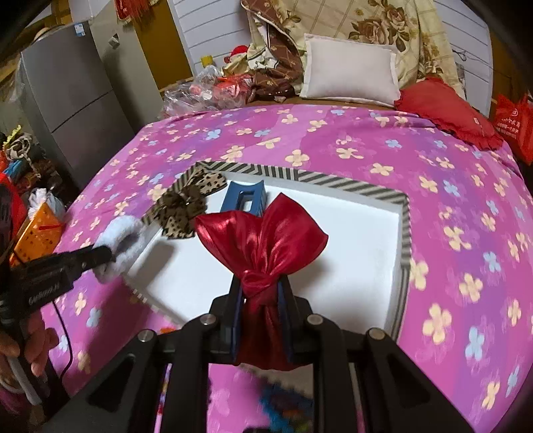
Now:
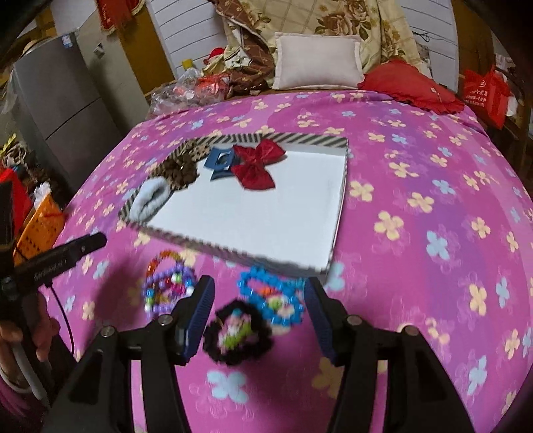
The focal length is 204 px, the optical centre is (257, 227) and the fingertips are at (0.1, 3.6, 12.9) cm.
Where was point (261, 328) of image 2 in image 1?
out of view
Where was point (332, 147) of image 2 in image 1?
[386, 201]
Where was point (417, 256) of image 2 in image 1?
[455, 362]
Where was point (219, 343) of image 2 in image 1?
out of view
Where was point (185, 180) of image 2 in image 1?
[191, 226]
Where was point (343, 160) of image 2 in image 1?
[397, 221]
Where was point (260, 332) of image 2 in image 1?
out of view
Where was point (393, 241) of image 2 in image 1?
[438, 345]
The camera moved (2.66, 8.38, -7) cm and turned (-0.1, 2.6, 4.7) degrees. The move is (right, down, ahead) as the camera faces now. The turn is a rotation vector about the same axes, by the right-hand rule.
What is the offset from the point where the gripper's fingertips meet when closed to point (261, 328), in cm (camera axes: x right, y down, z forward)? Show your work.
Match in image 1: out of view, so can't triangulate
Estimated depth: about 16.1 cm
Right of the camera: about 0.3 cm
Down from the camera: about 8.7 cm
Offset = (right, down, depth) - fingertips = (0.3, 8.7, 16.1) - (0.1, 3.6, 12.9) = (0.2, 5.1, 3.2) cm
Would closing now pinch that exact spot? no
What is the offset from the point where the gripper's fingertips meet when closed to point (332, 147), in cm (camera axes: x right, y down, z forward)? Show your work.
Match in image 1: (386, 201)
Lens distortion: too large to triangulate
Estimated depth: about 29.2 cm
Right of the camera: about 12.0 cm
Down from the camera: about -12.9 cm
Offset = (right, down, depth) - fingertips = (12.0, -12.9, 29.2) - (0.1, 3.6, 12.9) = (11.9, -16.5, 16.3) cm
Would closing now pinch that exact spot? no
